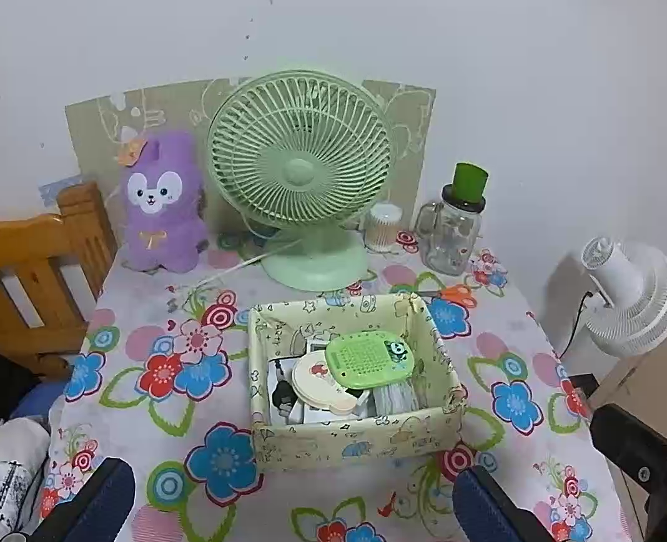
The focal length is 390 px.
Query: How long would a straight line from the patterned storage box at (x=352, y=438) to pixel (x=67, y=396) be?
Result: ~368 mm
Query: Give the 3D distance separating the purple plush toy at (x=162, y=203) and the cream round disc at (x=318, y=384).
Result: ~366 mm
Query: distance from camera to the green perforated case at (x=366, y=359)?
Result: ~387 mm
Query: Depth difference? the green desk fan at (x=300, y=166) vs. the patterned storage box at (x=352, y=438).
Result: ~94 mm
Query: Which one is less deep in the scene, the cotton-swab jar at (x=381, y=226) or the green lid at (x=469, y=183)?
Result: the green lid
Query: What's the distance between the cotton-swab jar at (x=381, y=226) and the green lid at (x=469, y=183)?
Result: ~170 mm
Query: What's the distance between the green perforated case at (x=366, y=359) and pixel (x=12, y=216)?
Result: ~699 mm
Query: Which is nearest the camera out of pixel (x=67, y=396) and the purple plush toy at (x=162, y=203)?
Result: pixel (x=67, y=396)
